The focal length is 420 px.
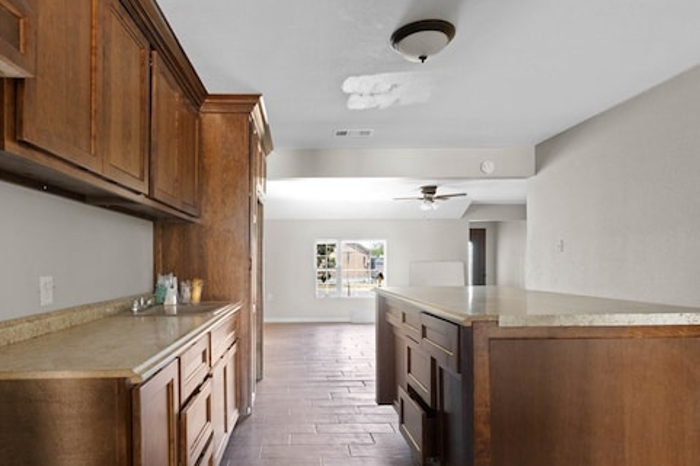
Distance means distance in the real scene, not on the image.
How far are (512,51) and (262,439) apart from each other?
2897 millimetres

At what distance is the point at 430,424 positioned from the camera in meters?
2.13

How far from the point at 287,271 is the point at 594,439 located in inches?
261

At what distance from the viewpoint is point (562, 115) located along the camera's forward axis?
13.3 feet

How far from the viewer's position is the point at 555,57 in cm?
281

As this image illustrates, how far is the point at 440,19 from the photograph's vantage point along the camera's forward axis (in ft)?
7.40

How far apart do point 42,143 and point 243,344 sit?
213 centimetres

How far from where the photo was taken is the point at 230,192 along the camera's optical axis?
9.99ft

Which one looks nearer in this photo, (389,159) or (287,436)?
(287,436)

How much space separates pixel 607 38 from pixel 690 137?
106 cm

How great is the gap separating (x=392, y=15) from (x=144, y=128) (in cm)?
135

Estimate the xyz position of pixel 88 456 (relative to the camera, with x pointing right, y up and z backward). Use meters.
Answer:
(-0.71, -0.61, -1.05)

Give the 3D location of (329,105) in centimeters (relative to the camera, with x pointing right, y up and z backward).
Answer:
(-18, 103, -346)

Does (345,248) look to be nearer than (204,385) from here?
No

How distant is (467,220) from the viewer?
336 inches

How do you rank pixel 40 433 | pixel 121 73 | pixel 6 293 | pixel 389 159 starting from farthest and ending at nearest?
pixel 389 159 > pixel 121 73 > pixel 6 293 > pixel 40 433

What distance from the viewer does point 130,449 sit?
1080 mm

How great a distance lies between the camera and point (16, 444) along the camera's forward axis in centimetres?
102

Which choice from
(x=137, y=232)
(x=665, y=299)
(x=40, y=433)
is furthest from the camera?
(x=665, y=299)

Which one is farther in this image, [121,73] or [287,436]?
[287,436]

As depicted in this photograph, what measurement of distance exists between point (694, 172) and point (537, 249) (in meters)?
2.00

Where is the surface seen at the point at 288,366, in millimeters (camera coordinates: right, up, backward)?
(-705, -1500, -4646)

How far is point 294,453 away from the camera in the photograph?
2.54m
